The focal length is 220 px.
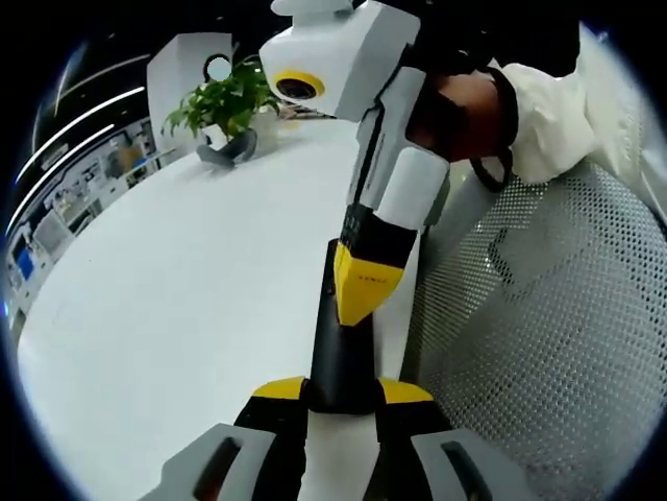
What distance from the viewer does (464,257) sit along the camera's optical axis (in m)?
0.168

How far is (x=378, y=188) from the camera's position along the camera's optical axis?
0.074m

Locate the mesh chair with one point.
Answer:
(542, 346)

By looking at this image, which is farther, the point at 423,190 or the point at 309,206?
the point at 309,206

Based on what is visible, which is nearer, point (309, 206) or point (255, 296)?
point (255, 296)

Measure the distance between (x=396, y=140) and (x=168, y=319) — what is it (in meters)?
0.224

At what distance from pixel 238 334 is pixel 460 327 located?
16.6cm

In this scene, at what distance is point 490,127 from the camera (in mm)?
77

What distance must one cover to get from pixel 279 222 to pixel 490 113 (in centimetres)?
24.3

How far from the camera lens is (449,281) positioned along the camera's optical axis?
16.9cm

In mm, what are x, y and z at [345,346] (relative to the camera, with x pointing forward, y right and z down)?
(118, 0, 44)

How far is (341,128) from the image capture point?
2.631ft

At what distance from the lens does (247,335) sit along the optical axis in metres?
0.151

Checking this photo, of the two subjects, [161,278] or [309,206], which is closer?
[161,278]

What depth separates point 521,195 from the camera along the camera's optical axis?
0.123m

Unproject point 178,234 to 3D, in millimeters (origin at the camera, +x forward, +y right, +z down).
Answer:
(255, -245, -49)

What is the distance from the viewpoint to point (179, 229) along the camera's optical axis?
26.5 centimetres

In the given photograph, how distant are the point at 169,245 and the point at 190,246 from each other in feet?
0.159
